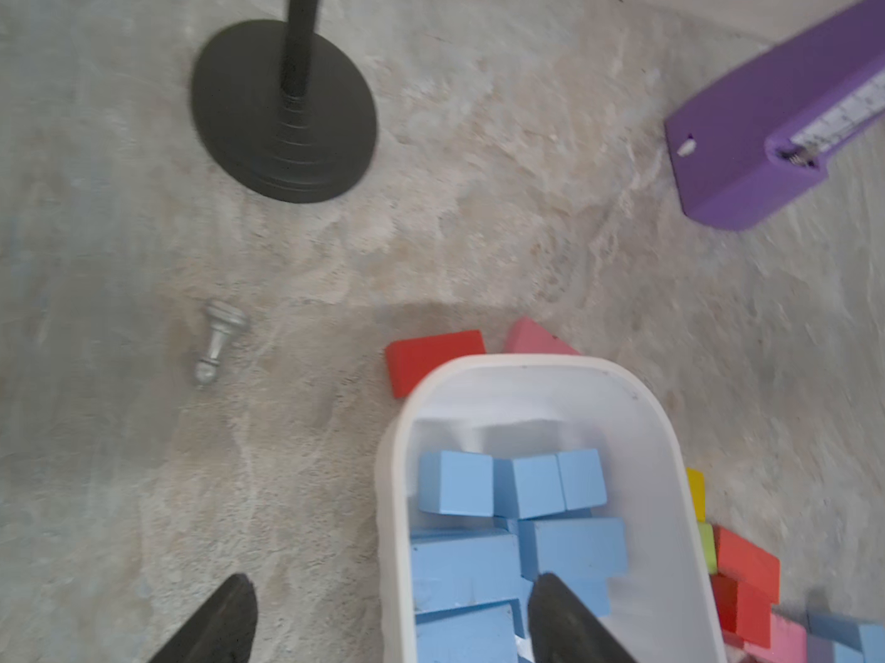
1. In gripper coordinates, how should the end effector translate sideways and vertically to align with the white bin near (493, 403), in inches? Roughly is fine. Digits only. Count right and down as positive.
(2, 2)
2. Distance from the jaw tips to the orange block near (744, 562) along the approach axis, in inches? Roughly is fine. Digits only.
5
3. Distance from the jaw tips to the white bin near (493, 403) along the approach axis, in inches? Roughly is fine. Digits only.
6
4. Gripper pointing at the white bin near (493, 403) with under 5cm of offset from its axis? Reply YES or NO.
NO.
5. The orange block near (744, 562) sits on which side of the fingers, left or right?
right
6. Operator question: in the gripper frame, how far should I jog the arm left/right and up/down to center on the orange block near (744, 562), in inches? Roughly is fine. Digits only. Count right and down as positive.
(9, 6)
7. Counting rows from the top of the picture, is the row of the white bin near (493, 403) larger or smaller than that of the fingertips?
Smaller.
